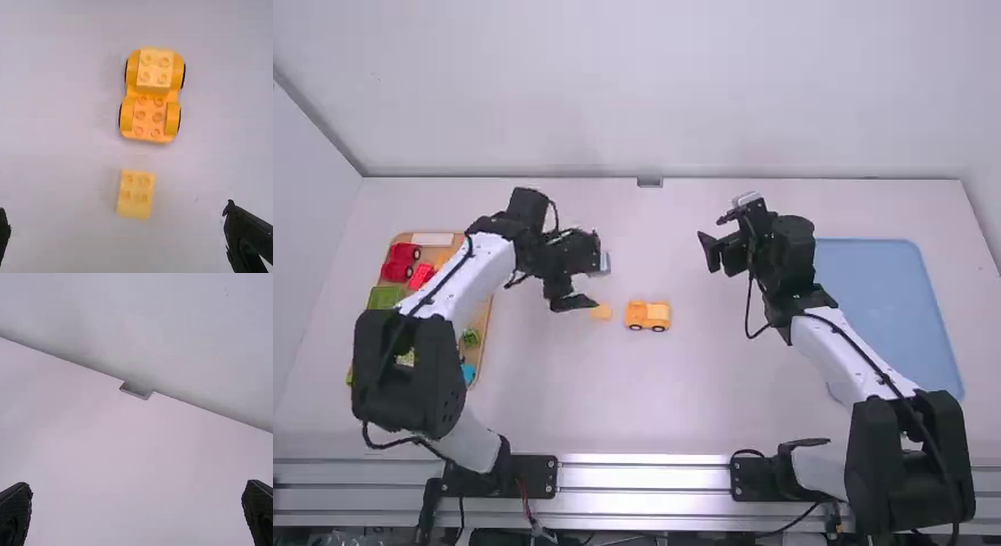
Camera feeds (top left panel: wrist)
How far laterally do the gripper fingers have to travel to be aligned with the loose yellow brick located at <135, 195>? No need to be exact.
2 cm to the right, more or less.

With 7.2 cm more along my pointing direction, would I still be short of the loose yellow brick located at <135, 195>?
yes

